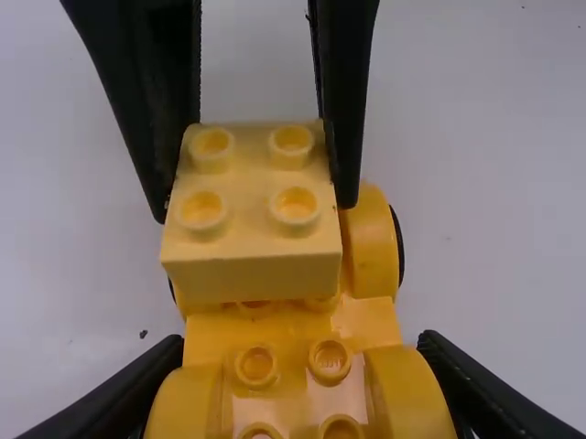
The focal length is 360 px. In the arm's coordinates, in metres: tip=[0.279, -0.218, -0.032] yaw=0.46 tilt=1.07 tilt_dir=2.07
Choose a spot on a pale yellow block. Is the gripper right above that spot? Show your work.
Pale yellow block: at (252, 247)
Spot straight below the gripper: (302, 352)
Gap right in the image ~ -0.005 m
Gap up in the image ~ 0.006 m
Image right, in the arm's axes = (cos(yaw), sin(yaw)) = (cos(0.46), sin(0.46)) = (0.896, 0.444)
Image up, in the arm's axes = (-sin(yaw), cos(yaw)) = (-0.444, 0.896)
Move = gap right * image right + gap up * image up = -0.005 * (0.896, 0.444) + 0.006 * (-0.444, 0.896) = (-0.007, 0.003) m
New position = tip + move = (0.279, -0.218) + (-0.007, 0.003) = (0.272, -0.215) m
Distance to move = sqrt((-0.007)**2 + 0.003**2) = 0.008 m
Lined up (within 0.02 m)? 0.008 < 0.02, so yes
